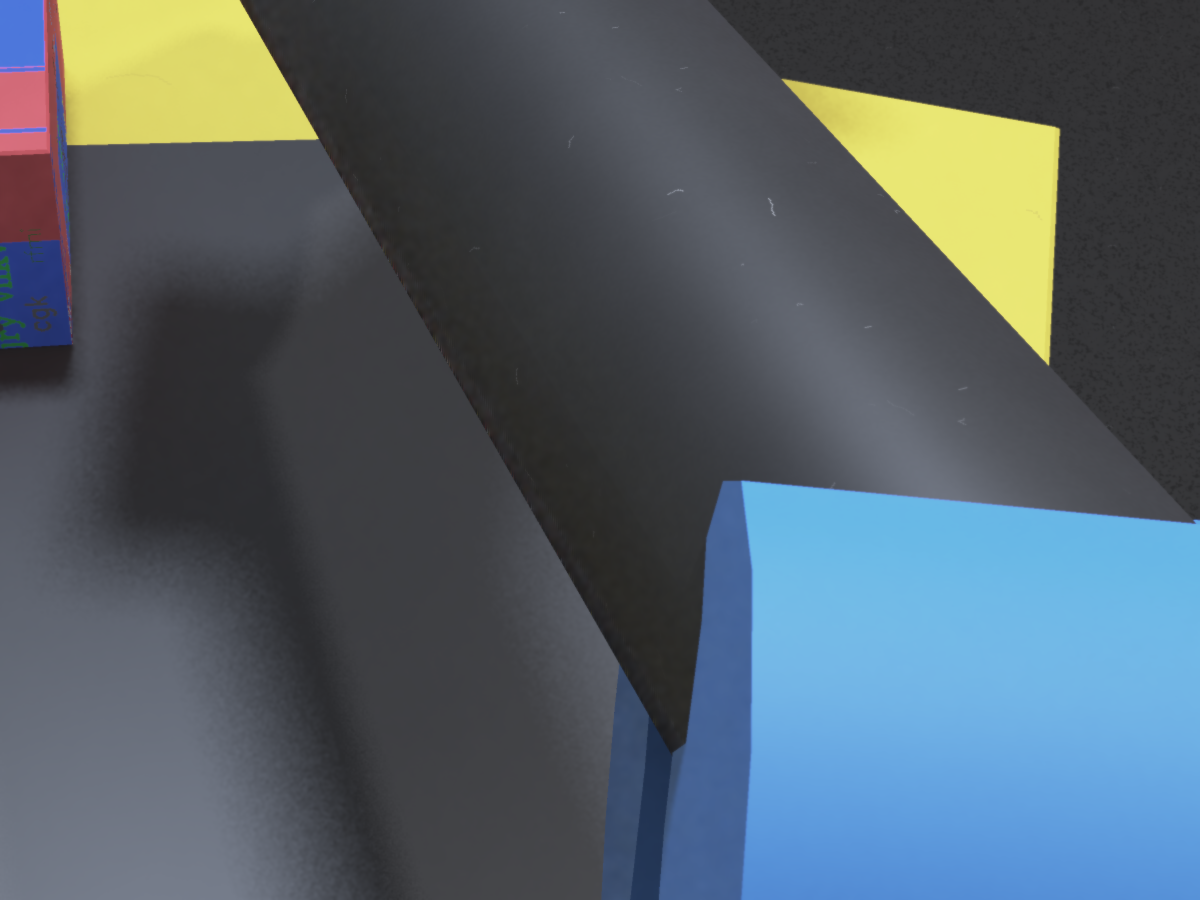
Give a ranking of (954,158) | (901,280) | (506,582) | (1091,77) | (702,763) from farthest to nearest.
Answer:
(1091,77) > (954,158) > (506,582) > (901,280) > (702,763)

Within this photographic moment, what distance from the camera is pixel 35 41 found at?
0.633 metres

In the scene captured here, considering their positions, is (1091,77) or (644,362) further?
(1091,77)

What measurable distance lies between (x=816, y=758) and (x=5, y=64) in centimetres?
47.9

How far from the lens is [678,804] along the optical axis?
0.267 m

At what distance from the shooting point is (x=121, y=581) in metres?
0.614

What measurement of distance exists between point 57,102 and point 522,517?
182mm

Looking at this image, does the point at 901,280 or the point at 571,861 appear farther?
the point at 571,861

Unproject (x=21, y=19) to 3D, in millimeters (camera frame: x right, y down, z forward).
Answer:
(-159, -118, 639)

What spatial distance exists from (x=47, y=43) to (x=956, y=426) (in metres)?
0.436

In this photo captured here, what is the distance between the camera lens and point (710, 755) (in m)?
0.236

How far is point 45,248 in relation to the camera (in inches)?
24.93

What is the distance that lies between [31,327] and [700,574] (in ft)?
1.417

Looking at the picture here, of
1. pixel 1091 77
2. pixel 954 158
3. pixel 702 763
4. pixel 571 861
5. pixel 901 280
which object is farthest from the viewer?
pixel 1091 77

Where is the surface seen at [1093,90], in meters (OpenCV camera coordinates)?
(0.456, -0.332, 2.150)

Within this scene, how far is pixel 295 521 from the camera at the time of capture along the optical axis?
632 mm

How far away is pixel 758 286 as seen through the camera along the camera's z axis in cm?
28.1

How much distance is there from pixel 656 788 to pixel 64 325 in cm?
37.7

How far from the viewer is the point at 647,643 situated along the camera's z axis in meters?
0.273

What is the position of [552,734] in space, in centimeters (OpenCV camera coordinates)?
(-1.2, 7.3, 59.6)

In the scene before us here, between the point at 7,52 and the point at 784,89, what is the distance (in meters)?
0.356

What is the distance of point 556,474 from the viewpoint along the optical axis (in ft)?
0.973

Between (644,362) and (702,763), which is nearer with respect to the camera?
(702,763)
